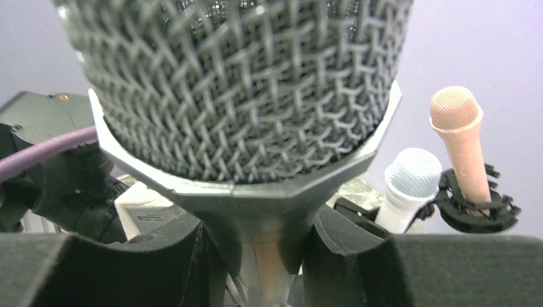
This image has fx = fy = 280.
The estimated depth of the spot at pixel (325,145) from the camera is two inches.
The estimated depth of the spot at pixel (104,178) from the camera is eight inches.
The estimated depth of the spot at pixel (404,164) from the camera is ten inches.
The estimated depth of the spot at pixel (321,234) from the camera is three inches.
